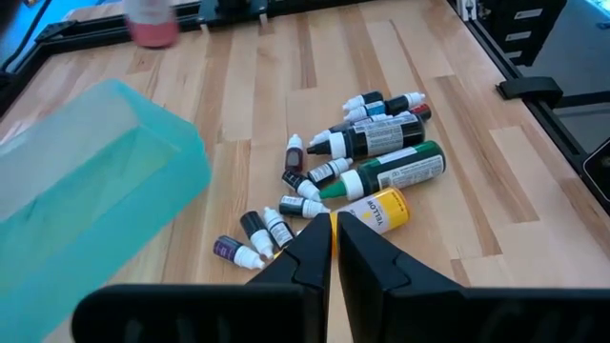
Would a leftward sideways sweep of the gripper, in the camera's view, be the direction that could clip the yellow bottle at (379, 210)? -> no
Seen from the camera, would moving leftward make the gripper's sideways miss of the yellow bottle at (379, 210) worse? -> yes
